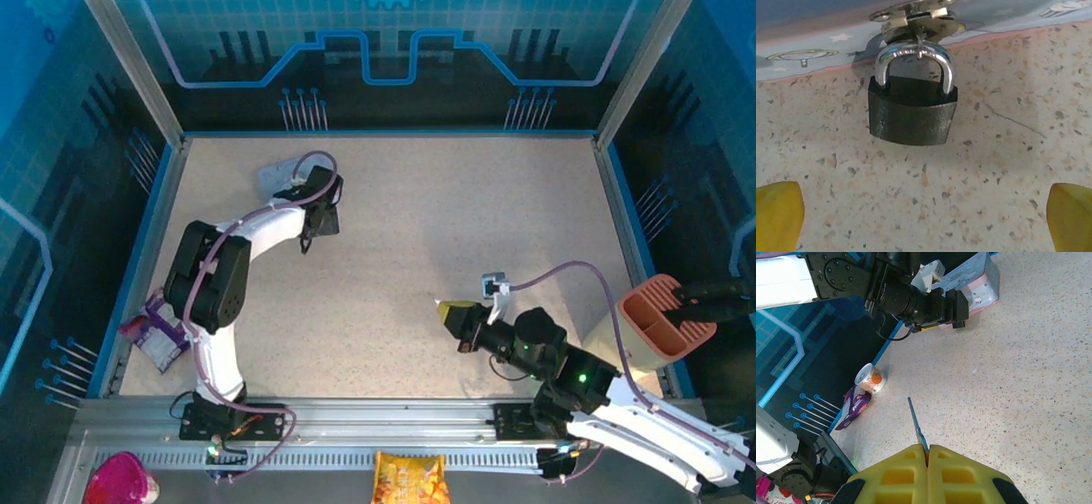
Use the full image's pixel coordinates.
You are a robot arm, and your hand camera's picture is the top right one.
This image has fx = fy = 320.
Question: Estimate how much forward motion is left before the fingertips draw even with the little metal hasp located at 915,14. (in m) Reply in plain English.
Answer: For the fingertips to be even with the little metal hasp located at 915,14, the arm must advance 0.012 m.

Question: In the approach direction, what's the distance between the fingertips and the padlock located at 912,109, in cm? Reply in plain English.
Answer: Looking down the gripper's axis, the fingertips are behind the padlock located at 912,109 by 2.7 cm.

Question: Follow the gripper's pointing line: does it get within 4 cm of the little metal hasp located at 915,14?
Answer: No.

